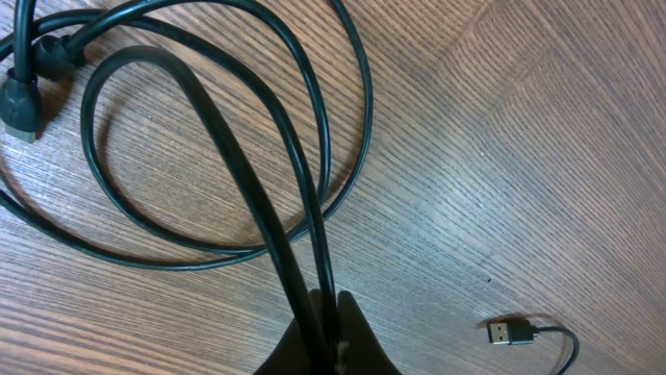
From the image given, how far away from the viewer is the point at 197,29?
0.371 feet

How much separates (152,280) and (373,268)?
105 mm

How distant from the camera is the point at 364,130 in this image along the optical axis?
0.141m

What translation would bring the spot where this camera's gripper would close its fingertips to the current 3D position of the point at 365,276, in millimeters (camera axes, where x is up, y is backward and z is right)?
(-13, -83, 18)

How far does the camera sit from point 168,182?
0.436ft

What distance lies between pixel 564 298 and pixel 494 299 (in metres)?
0.060

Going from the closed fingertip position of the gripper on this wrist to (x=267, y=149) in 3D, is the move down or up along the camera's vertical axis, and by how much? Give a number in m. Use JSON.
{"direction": "up", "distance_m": 0.049}

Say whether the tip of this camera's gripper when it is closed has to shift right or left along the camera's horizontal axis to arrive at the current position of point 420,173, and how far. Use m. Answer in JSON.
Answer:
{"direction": "right", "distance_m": 0.042}

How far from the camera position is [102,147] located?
4.79 inches

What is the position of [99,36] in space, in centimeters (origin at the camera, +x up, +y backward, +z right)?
(4.9, -10.8, -7.5)

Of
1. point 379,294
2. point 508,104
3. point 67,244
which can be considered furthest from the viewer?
point 379,294

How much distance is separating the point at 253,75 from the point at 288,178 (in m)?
0.046

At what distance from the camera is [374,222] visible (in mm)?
164

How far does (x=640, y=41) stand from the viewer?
0.515 ft

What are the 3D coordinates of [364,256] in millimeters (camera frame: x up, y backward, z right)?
(-35, -172, 16)

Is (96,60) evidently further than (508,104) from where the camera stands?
No

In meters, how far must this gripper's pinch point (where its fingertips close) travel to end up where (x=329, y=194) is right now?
0.065

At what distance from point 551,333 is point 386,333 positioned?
137 mm

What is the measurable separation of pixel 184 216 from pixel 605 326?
312 mm

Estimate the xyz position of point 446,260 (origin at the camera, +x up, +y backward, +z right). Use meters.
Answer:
(-0.040, -0.188, 0.063)

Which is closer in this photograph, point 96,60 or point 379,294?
point 96,60

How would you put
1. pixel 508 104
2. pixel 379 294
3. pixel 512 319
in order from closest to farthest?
1. pixel 508 104
2. pixel 379 294
3. pixel 512 319

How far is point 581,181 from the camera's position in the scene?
0.186 m

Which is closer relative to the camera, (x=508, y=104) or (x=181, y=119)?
(x=181, y=119)

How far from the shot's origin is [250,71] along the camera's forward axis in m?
0.116

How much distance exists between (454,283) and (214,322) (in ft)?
0.439

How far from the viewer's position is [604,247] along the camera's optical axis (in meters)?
0.217
